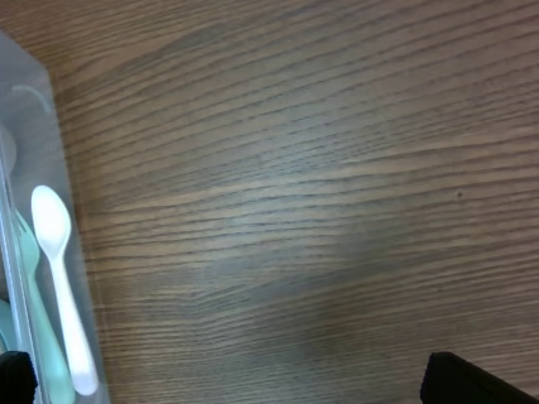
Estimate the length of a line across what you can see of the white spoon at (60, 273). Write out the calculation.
True size ≈ 15.0 cm
Edges: (45, 186), (81, 393)
Size in the image = √((81 − 45)² + (393 − 186)²) = 210 px
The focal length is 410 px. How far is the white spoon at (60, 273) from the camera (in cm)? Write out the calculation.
Distance from the camera = focal length × true size / size in the image = 410 × 15.0 / 210 = 29.3 cm
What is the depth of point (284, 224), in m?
0.290
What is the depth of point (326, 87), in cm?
28.7
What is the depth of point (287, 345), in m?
0.287
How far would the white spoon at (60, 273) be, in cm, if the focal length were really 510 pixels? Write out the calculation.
Distance from the camera = focal length × true size / size in the image = 510 × 15.0 / 210 = 36.4 cm
